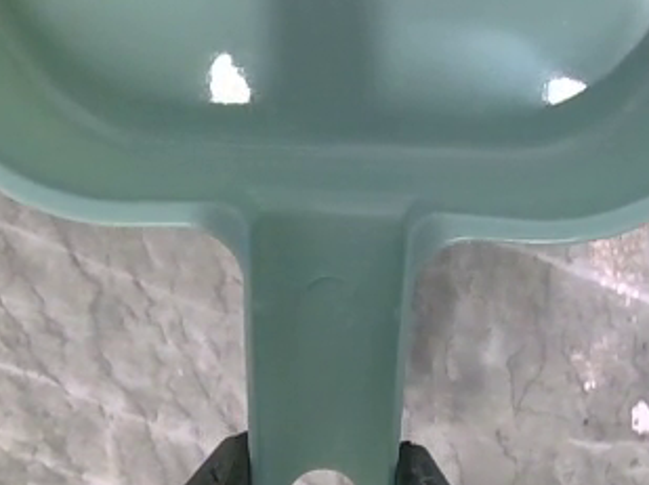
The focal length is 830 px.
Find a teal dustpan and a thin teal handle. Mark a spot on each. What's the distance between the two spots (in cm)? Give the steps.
Teal dustpan: pixel (339, 61), depth ~ 14.3 cm
Thin teal handle: pixel (330, 273), depth ~ 12.9 cm
Difference in the image plane ~ 3.9 cm
Depth difference = 14.3 - 12.9 = 1.4 cm
Straight-line distance = sqrt(difference in the image plane**2 + depth difference**2) = sqrt(3.9**2 + 1.4**2) = 4.1 cm
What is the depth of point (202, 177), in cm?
13.8
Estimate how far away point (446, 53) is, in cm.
14.3
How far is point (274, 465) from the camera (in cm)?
13.7
